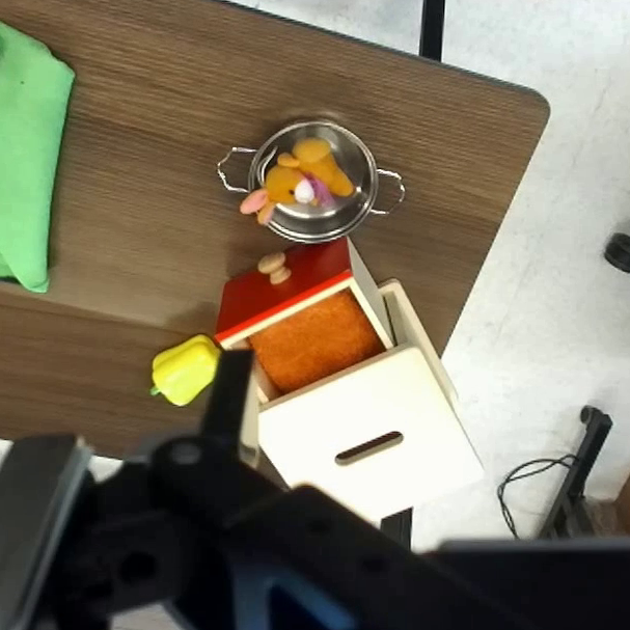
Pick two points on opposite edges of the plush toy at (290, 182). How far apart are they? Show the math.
Real size ≈ 7.7 cm
Opposite edges: (240, 205), (336, 163)
Apparent size = √((336 − 240)² + (205 − 163)²) = 105 px
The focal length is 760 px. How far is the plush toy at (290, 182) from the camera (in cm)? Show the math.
Distance = focal length × real size ÷ apparent size = 760 × 7.7 ÷ 105 = 55.7 cm
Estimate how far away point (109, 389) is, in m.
0.702
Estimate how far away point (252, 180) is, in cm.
58.8
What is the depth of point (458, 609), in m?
0.074
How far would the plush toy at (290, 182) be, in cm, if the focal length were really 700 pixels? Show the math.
Distance = focal length × real size ÷ apparent size = 700 × 7.7 ÷ 105 = 51.3 cm
